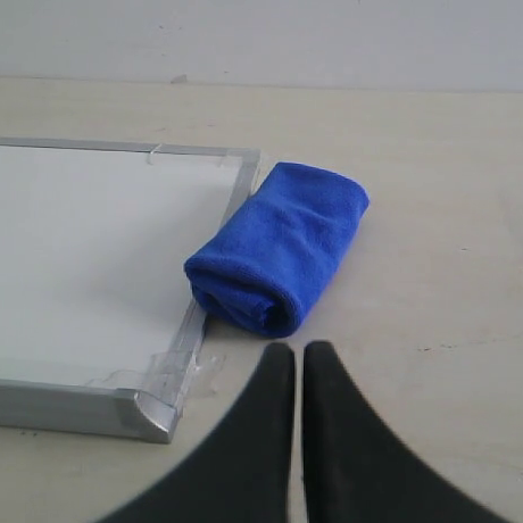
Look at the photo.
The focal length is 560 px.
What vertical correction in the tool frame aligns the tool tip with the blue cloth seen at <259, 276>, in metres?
The gripper's vertical error to the blue cloth seen at <259, 276>, expressed in its own frame, is 0.064 metres down.
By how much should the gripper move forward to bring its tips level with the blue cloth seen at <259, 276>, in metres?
Projected onto the approach axis, the distance from the fingertips to the blue cloth seen at <259, 276> comes to 0.191 metres.
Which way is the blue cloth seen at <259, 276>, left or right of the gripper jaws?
The blue cloth seen at <259, 276> is positioned to the gripper's left.
